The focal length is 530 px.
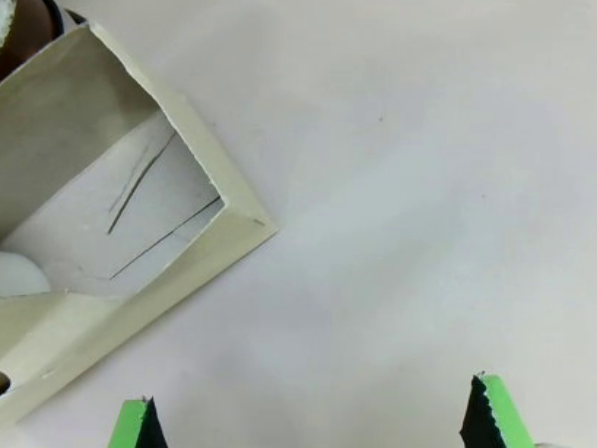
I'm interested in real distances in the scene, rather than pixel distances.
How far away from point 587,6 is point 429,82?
10.7 centimetres

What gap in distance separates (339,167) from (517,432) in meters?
0.162

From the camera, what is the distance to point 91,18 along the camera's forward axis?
0.908 ft

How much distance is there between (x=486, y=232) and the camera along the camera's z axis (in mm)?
234

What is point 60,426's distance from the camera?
244mm

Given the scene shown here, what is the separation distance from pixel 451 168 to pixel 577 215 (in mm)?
66

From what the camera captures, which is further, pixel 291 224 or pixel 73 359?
pixel 291 224

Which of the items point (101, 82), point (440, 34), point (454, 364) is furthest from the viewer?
point (440, 34)

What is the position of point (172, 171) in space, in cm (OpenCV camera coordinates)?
(-6.2, -2.6, 25.5)

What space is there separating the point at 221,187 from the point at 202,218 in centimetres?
6.2

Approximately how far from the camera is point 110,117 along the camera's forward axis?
0.764ft

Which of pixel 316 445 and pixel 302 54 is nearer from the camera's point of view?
pixel 316 445

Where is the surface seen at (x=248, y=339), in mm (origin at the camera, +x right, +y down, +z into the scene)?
(-23, 53, 240)

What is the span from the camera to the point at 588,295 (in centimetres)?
22.3

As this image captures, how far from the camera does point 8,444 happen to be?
245 millimetres

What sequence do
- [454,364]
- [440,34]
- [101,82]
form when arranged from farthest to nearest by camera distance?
1. [440,34]
2. [454,364]
3. [101,82]

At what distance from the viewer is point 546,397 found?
0.219 metres

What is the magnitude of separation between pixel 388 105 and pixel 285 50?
0.194ft

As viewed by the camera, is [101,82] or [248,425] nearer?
[101,82]

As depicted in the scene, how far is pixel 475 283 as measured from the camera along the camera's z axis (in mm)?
231

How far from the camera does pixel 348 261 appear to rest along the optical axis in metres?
0.239

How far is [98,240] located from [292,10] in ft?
0.505

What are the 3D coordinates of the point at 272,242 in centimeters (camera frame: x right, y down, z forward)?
(-1.2, 0.9, 24.5)
